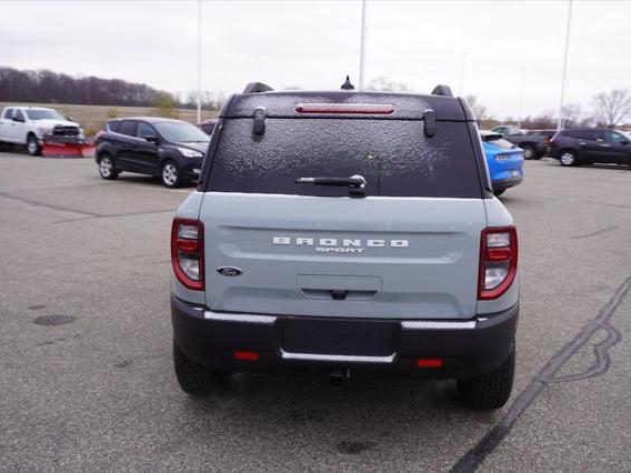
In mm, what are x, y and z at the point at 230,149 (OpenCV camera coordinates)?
(-447, -459, 3094)

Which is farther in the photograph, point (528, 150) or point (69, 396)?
point (528, 150)

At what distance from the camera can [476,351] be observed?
9.45 feet

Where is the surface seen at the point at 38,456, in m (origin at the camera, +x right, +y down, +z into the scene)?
(-1.39, 1.11, 2.97)

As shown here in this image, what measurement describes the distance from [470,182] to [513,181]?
34.8 ft

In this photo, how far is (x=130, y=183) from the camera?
15910 mm

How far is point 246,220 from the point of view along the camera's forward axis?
289cm

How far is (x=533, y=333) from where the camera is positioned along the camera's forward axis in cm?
488

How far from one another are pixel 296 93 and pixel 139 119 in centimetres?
1372

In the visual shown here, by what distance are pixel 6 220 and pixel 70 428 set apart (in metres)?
7.88

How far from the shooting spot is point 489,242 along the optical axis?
2.85 meters

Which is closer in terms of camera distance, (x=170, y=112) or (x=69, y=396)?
(x=69, y=396)

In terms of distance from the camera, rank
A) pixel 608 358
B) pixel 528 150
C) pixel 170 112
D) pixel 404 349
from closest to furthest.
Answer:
pixel 404 349
pixel 608 358
pixel 528 150
pixel 170 112

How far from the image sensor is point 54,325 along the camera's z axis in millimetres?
4962

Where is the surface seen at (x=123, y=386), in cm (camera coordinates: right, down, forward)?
(-124, 97, 381)

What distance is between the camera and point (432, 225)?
2797 millimetres

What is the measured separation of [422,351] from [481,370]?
0.36 m

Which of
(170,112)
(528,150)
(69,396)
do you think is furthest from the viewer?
(170,112)

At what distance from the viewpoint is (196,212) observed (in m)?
2.96

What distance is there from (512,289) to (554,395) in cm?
112

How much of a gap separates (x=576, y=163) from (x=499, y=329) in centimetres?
2680

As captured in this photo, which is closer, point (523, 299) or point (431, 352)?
point (431, 352)

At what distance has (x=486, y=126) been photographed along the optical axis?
6908cm
